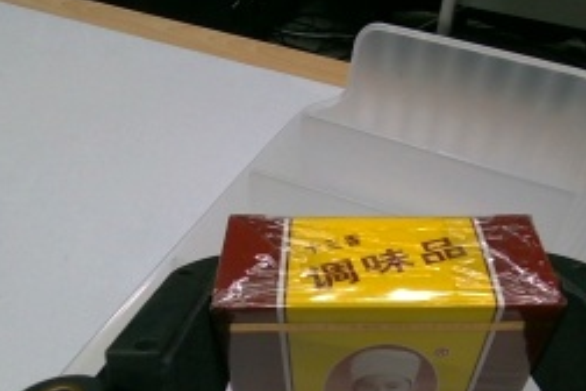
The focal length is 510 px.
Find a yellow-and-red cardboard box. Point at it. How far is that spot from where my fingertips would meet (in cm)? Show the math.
Where the fingertips would meet: pixel (376, 282), depth ≈ 11.2 cm
Yellow-and-red cardboard box: pixel (389, 313), depth ≈ 7.4 cm
Ahead = object depth - fingertip depth = 7.4 - 11.2 = -3.8 cm
Right of the fingertips ≈ -0.1 cm
Down from the fingertips ≈ 0.2 cm
Total distance = √(ahead² + right² + down²) = √((-3.8)² + (-0.1)² + 0.2²) = 3.8 cm
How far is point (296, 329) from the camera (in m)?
0.075
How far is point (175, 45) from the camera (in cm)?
39.8
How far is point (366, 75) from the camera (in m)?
0.250
